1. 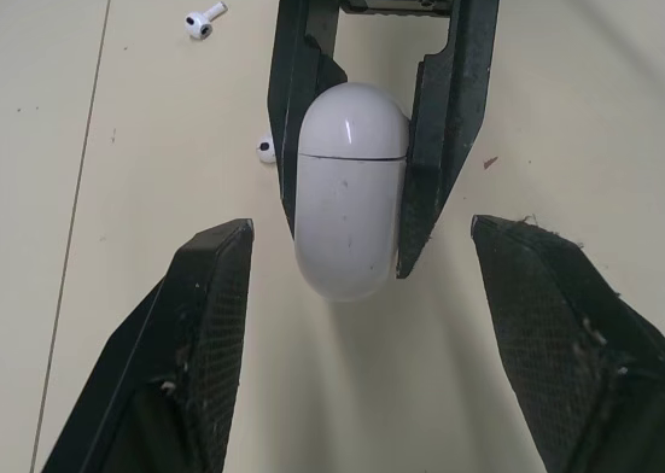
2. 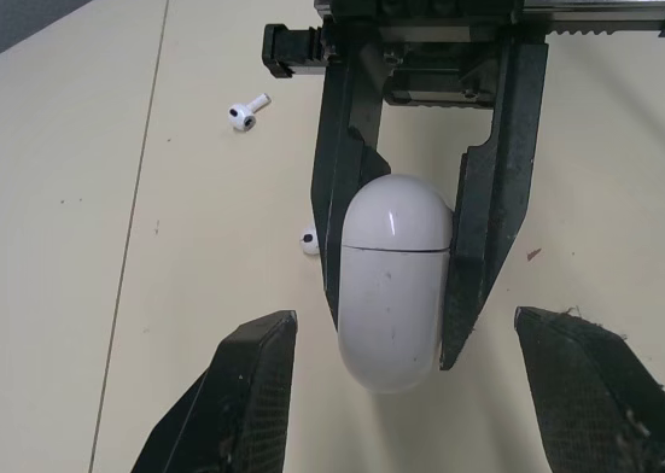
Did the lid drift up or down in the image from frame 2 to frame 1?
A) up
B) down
A) up
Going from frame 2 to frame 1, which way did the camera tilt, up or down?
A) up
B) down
B) down
